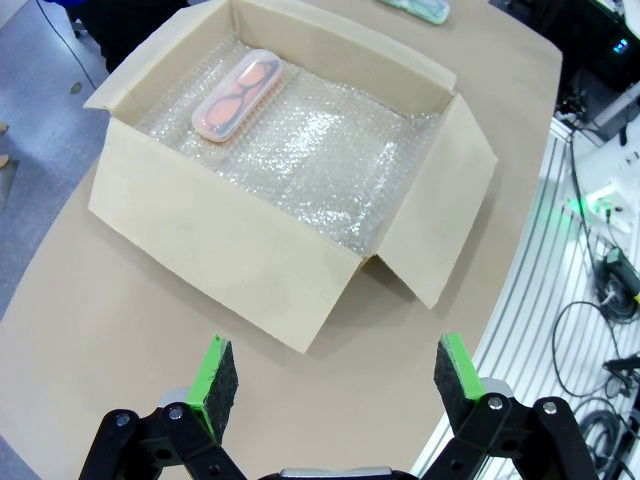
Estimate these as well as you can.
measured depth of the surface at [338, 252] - 345 millimetres
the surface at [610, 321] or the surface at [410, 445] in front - the surface at [410, 445]
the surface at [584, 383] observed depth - 565 millimetres
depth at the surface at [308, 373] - 407 millimetres
